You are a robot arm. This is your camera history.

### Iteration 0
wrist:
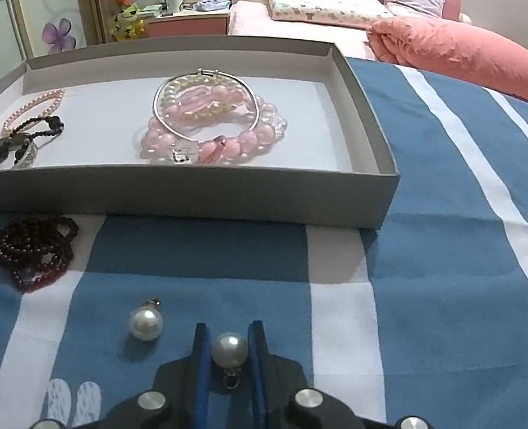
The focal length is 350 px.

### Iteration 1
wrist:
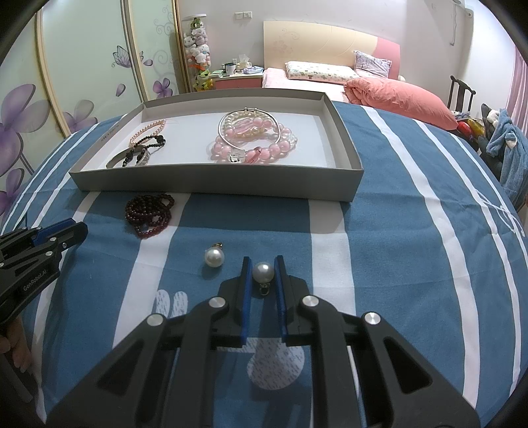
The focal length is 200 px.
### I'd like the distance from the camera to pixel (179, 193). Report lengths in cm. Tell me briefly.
Roughly 17.3 centimetres from the viewpoint.

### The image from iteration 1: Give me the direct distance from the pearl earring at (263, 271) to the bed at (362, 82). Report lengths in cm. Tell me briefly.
~128.2 centimetres

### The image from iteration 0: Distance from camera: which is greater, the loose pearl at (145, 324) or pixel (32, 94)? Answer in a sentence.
Pixel (32, 94) sits farther back.

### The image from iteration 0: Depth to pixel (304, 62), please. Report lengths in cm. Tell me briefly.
About 29.5 centimetres from the camera.

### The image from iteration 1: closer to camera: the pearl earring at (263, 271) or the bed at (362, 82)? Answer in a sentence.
The pearl earring is closest.

